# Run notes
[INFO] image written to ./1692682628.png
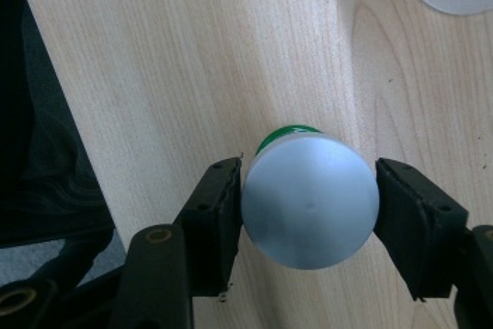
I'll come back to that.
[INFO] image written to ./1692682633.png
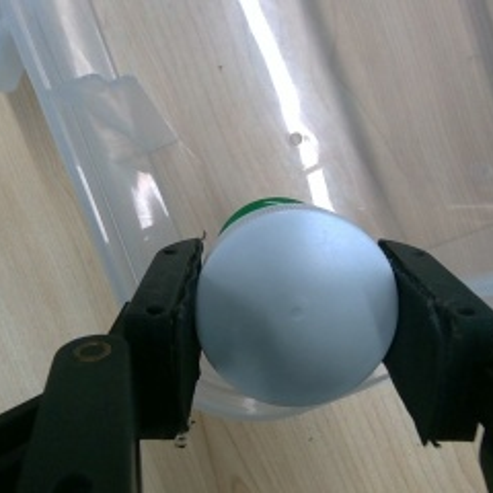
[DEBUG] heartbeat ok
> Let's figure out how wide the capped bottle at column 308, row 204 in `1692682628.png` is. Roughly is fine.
0.04 metres
